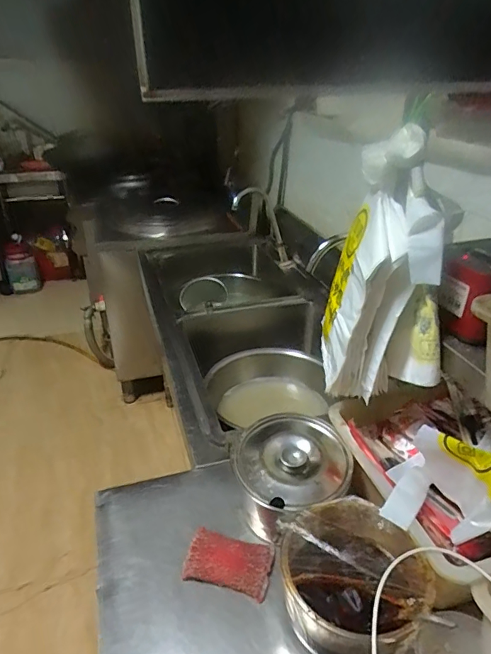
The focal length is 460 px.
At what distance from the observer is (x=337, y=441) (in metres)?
0.75

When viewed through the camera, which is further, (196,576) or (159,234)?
(159,234)

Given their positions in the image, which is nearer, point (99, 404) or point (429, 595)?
point (429, 595)

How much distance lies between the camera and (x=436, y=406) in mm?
774

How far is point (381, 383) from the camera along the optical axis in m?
0.72

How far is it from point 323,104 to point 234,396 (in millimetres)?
935

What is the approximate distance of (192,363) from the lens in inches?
51.73

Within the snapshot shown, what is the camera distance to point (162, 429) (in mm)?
2049

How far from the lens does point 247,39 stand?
1.719 feet

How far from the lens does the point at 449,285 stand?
0.60 metres

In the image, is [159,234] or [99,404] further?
[99,404]

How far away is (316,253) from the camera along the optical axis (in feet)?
3.41

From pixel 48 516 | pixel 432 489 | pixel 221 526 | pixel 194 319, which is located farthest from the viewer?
pixel 48 516

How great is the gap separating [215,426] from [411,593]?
501mm

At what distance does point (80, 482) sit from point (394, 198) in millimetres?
1616

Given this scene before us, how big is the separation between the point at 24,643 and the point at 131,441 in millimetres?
899

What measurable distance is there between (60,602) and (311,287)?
118.5cm

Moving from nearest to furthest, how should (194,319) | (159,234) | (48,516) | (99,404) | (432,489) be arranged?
(432,489) → (194,319) → (48,516) → (159,234) → (99,404)

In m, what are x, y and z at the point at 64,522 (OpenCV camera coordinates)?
(-0.627, 0.679, 1.595)

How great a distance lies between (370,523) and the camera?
613 millimetres

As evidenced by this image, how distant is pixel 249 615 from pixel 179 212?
1.82 meters

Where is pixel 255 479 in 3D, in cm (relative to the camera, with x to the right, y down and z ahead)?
(1.5, 22.3, 67.3)

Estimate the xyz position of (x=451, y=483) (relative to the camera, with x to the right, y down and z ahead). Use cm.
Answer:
(26.3, 20.0, 58.7)
